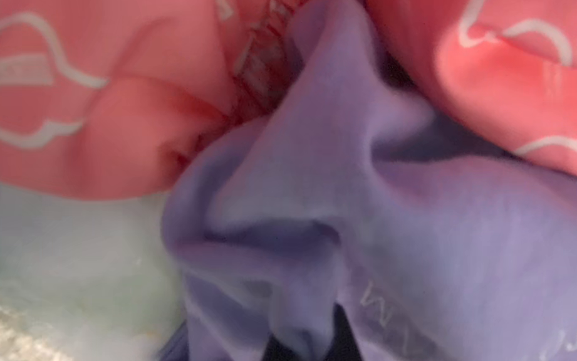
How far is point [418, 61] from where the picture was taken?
Approximately 85 mm
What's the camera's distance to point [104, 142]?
Approximately 72 mm
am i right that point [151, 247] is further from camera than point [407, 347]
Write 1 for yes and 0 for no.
1
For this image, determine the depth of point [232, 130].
Approximately 85 mm
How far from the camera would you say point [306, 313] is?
Approximately 80 mm
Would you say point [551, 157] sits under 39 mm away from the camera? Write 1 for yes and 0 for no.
0
